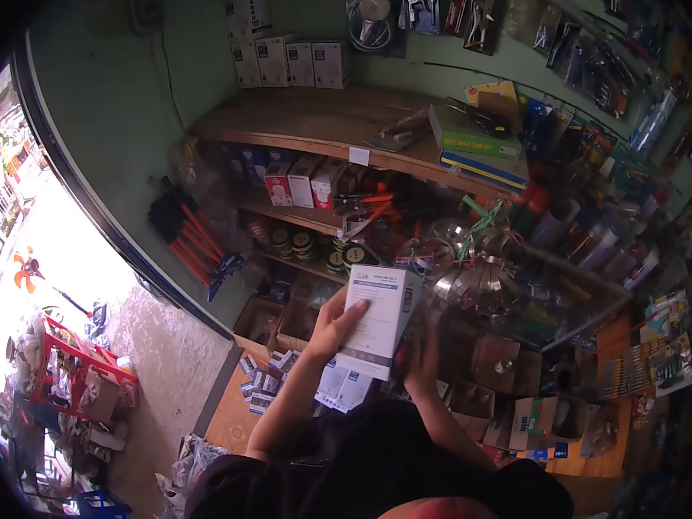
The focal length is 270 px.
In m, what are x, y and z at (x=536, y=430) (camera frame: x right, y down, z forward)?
(0.852, 0.787, 0.791)

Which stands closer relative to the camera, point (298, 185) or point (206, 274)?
point (298, 185)

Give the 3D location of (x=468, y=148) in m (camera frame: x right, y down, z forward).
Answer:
(0.253, -0.234, 0.483)

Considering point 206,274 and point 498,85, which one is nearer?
point 498,85

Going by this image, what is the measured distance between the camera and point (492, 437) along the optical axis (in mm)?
1099

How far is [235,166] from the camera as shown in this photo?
99.0 cm

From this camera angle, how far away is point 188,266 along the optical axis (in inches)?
36.00

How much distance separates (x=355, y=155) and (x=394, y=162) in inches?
3.69

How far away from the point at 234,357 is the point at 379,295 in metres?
1.533

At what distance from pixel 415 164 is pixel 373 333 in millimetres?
373

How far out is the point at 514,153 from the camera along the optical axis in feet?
1.529

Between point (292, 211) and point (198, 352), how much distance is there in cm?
136.9

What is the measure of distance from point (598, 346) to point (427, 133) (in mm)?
1624

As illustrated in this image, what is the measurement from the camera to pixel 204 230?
943mm

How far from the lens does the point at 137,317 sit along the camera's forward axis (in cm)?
175.2

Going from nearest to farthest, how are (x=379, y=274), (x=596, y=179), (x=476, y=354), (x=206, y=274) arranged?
(x=379, y=274) < (x=596, y=179) < (x=206, y=274) < (x=476, y=354)

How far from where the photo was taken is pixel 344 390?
95.9 cm

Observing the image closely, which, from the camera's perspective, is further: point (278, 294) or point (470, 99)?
point (278, 294)

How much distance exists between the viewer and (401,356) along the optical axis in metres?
0.402

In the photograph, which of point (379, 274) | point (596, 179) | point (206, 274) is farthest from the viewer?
point (206, 274)

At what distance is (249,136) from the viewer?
0.697 m

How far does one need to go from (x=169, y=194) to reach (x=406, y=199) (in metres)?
0.824

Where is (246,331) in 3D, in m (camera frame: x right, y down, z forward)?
(-0.642, 0.454, 1.579)
